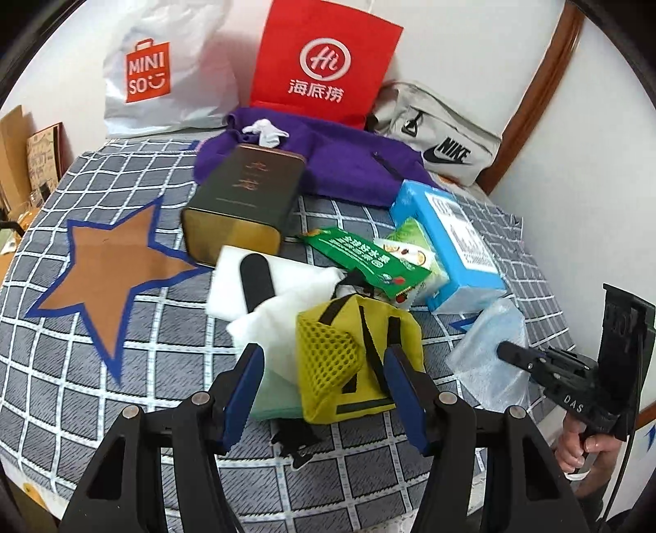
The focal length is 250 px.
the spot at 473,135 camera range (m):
0.43
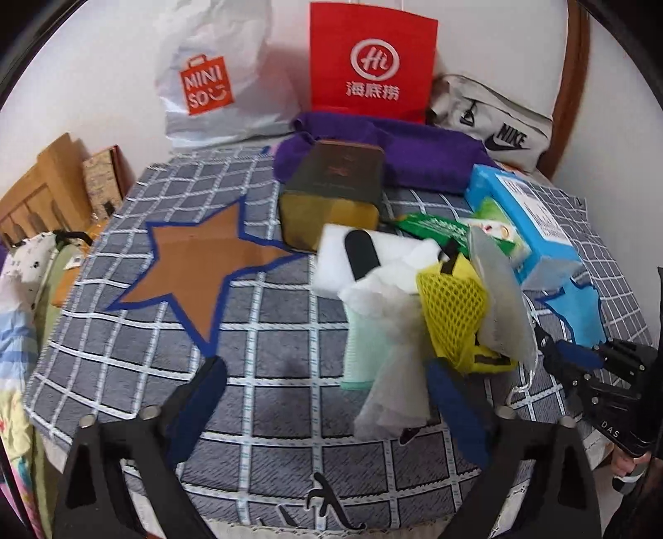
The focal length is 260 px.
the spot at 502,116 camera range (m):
0.34
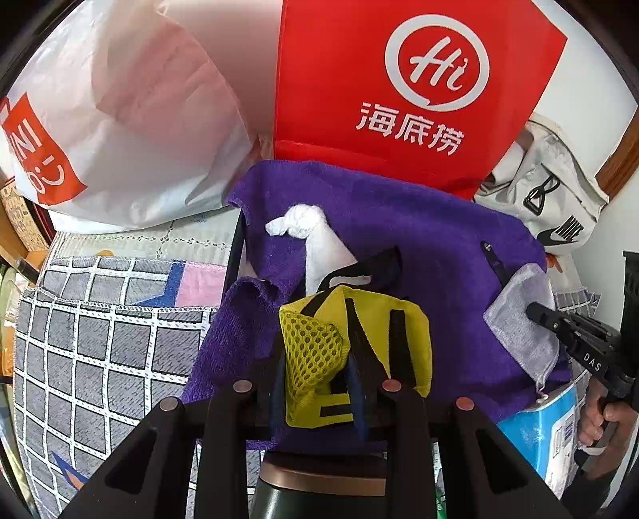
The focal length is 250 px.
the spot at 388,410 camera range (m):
0.07
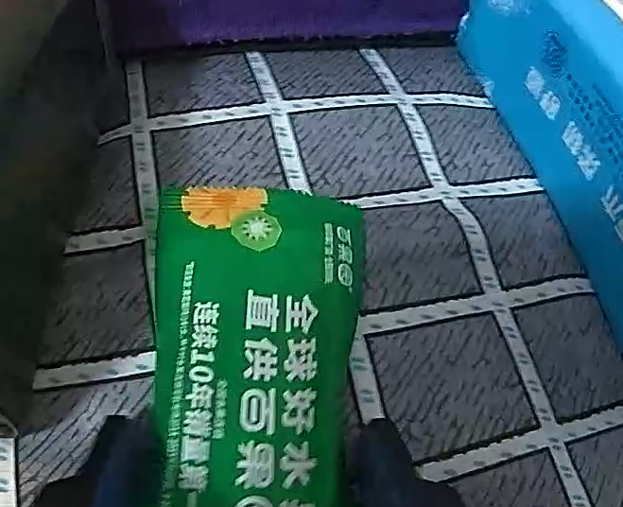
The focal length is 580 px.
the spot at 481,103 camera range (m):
0.20
